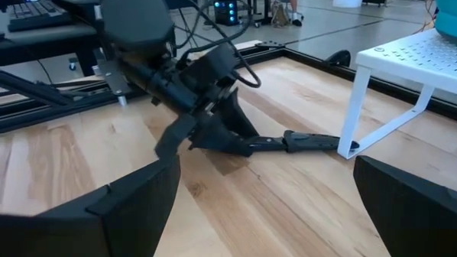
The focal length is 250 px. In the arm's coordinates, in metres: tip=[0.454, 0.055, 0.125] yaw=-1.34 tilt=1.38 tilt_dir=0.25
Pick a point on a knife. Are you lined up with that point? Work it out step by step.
Knife: pixel (306, 143)
Spot straight below the gripper: below the image
Gap right in the image ≈ 0.063 m
Gap up in the image ≈ 0.184 m
Image right, in the arm's axes = (cos(yaw), sin(yaw)) = (cos(-1.34), sin(-1.34)) = (0.229, -0.973)
Image up, in the arm's axes = (-sin(yaw), cos(yaw)) = (0.973, 0.229)
Move = gap right × image right + gap up × image up = 0.063 × (0.229, -0.973) + 0.184 × (0.973, 0.229) = (0.193, -0.019) m
Target = tip + move = (0.454, 0.055) + (0.193, -0.019) = (0.647, 0.036) m
Length of the move = √(0.193² + (-0.019)²) = 0.194 m
Lined up (within 0.02 m)? 0.194 ≥ 0.02, so no
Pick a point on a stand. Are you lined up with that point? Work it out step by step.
Stand: pixel (404, 60)
Spot straight below the gripper: below the image
Gap right in the image ≈ 0.135 m
Gap up in the image ≈ 0.141 m
Image right, in the arm's axes = (cos(yaw), sin(yaw)) = (cos(-1.34), sin(-1.34)) = (0.229, -0.973)
Image up, in the arm's axes = (-sin(yaw), cos(yaw)) = (0.973, 0.229)
Move = gap right × image right + gap up × image up = 0.135 × (0.229, -0.973) + 0.141 × (0.973, 0.229) = (0.168, -0.099) m
Target = tip + move = (0.454, 0.055) + (0.168, -0.099) = (0.622, -0.044) m
Length of the move = √(0.168² + (-0.099)²) = 0.195 m
Lined up (within 0.02 m)? 0.195 ≥ 0.02, so no
